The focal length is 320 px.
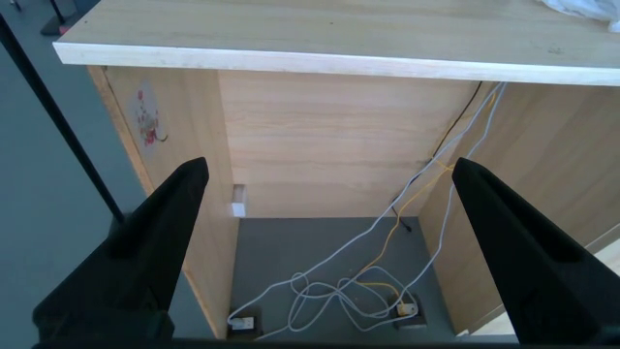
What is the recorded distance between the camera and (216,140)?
0.827 metres

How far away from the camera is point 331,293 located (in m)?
1.158

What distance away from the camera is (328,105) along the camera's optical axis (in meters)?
0.937

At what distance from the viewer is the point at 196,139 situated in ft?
2.047

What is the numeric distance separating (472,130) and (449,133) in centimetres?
6.6

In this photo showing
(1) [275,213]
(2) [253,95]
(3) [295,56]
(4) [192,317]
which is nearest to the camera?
(3) [295,56]

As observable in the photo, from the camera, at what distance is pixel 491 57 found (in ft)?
0.941

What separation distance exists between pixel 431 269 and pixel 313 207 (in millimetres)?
512

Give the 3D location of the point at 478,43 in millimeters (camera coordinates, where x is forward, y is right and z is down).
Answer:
(309, 162, -134)

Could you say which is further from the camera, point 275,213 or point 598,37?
point 275,213

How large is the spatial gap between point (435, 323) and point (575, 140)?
2.450ft

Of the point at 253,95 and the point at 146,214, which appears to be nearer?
the point at 146,214

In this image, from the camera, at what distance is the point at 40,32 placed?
199.7cm

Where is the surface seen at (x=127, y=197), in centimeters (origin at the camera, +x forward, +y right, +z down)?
(134.6, -76.6, 6.3)

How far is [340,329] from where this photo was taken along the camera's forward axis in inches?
43.18

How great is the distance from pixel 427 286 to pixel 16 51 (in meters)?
1.335

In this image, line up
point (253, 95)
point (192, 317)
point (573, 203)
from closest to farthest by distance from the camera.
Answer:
point (573, 203) → point (253, 95) → point (192, 317)

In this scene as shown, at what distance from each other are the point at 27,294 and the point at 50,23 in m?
1.833

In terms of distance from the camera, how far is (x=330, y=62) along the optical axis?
0.268 meters

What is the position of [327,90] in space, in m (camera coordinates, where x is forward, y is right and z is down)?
(0.901, 0.049, -0.255)

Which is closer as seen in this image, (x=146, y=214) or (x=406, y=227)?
(x=146, y=214)

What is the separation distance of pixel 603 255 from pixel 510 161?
29.9cm

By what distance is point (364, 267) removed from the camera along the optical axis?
1228 mm
